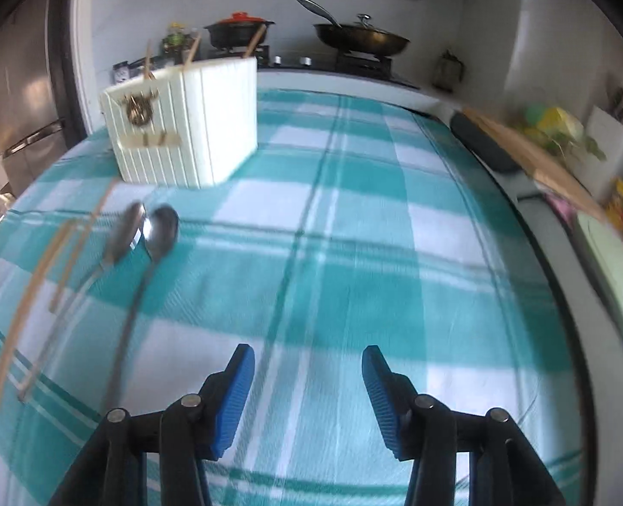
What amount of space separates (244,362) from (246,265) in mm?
100

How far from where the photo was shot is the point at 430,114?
57.6cm

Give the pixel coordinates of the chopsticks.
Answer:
(41, 280)

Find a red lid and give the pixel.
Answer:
(239, 17)

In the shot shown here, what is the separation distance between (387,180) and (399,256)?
12.2 cm

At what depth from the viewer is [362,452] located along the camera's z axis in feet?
0.349

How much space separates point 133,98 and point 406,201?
30.0cm

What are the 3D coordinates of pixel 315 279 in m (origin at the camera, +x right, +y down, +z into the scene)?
(0.003, 0.019, 0.184)

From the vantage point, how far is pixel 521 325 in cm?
16.6

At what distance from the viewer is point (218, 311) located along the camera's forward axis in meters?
0.160

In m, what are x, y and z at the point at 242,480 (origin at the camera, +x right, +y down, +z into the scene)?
(-0.034, 0.111, 0.091)

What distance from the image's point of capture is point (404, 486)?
3.59 inches

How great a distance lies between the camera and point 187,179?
0.248m

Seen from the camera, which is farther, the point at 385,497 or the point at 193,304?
the point at 193,304

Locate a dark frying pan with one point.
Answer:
(361,37)

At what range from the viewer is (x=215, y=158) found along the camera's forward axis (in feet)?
0.789

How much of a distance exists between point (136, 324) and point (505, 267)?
32.3cm

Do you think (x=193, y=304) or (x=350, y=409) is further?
(x=193, y=304)

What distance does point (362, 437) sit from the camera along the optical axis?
0.368 ft

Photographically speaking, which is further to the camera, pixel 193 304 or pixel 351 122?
pixel 351 122
